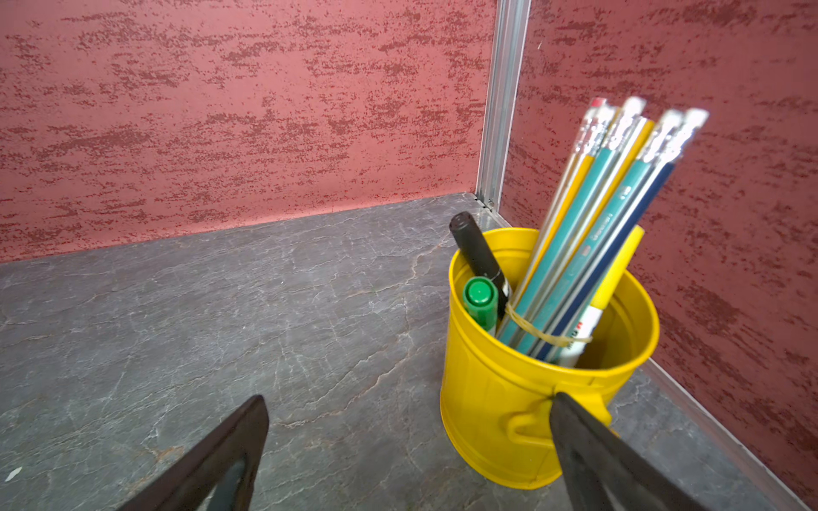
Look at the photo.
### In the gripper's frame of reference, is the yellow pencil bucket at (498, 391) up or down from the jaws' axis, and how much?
Down: 2.2 cm.

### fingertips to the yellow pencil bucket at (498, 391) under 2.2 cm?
No.

